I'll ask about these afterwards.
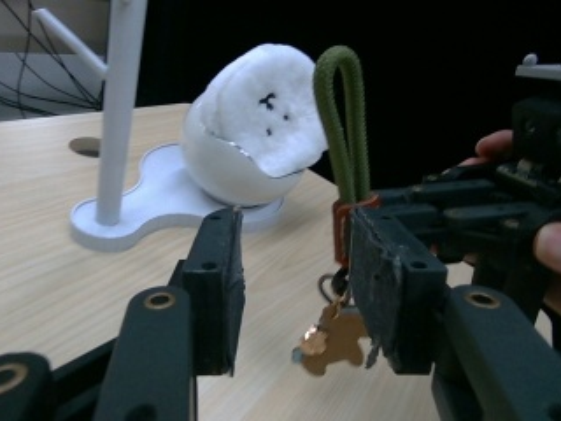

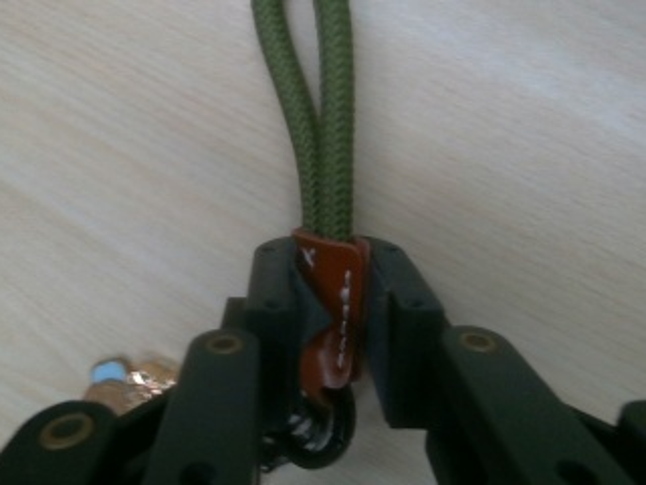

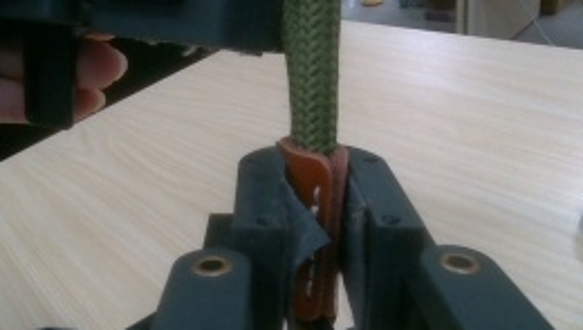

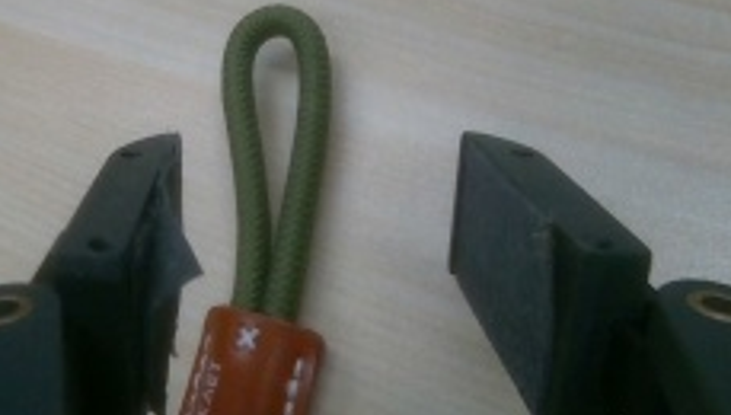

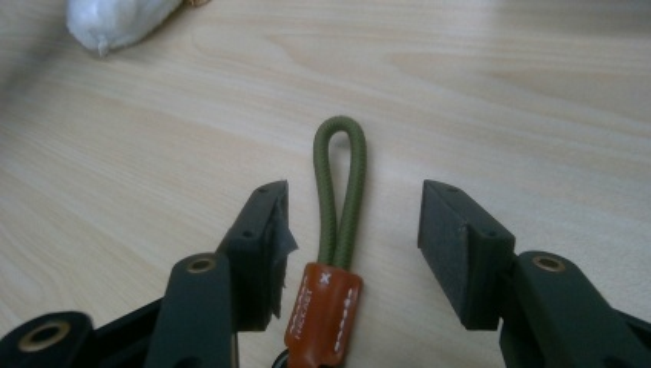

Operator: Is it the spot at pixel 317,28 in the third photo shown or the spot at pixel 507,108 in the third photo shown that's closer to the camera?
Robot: the spot at pixel 317,28 in the third photo shown
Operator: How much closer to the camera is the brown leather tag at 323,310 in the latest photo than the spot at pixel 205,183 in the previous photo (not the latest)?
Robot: 33 millimeters
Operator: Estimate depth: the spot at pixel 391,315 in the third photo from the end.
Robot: 79 millimeters
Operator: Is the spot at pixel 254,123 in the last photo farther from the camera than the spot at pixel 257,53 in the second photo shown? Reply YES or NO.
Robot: YES
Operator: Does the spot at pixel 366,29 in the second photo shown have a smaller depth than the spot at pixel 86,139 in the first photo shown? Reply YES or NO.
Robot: YES
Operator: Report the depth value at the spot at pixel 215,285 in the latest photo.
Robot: 61 millimeters
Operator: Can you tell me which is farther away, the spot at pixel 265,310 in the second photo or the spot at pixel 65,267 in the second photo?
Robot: the spot at pixel 65,267 in the second photo
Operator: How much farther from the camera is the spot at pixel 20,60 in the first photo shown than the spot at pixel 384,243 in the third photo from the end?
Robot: 1906 millimeters
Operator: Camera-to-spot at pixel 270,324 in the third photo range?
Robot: 76 millimeters
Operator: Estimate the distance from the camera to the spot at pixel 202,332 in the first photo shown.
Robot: 75 millimeters
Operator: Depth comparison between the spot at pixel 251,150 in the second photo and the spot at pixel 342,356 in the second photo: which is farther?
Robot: the spot at pixel 251,150 in the second photo
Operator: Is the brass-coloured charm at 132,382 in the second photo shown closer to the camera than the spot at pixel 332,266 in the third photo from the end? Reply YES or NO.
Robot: NO
